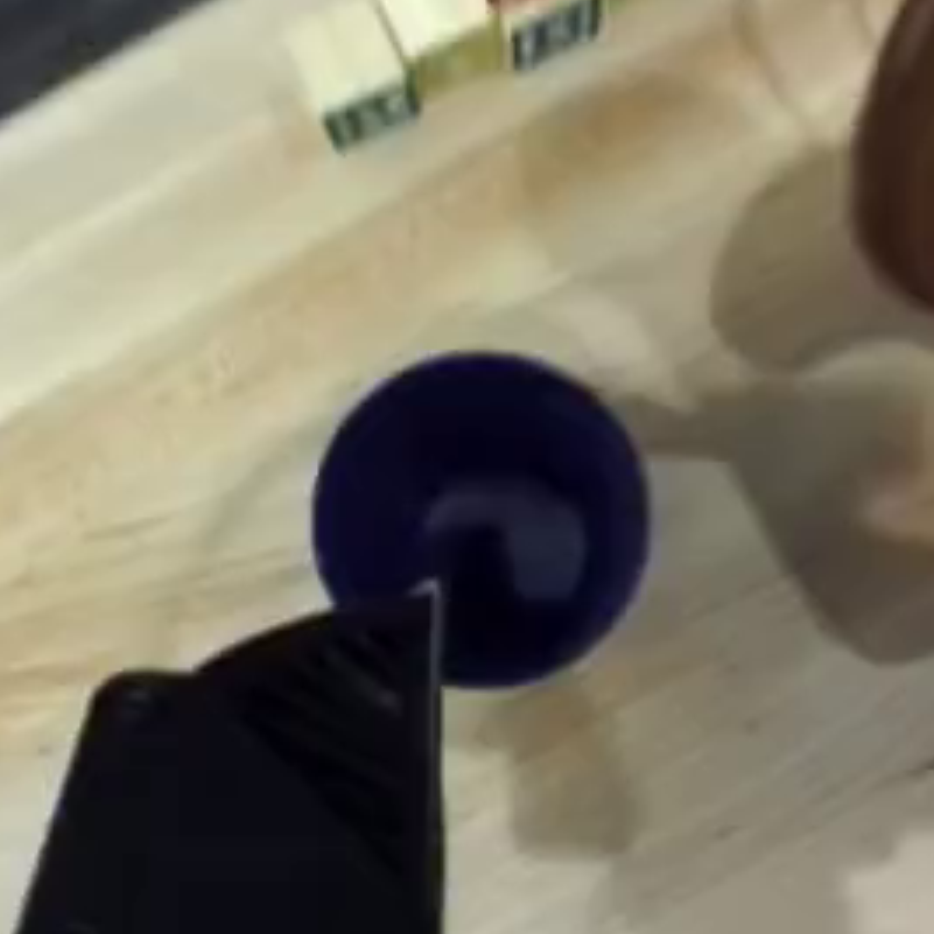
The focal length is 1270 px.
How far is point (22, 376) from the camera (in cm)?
40.1
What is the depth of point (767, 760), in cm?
37.0
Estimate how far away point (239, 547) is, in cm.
39.0
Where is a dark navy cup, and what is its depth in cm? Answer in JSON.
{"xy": [480, 526], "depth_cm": 35.4}
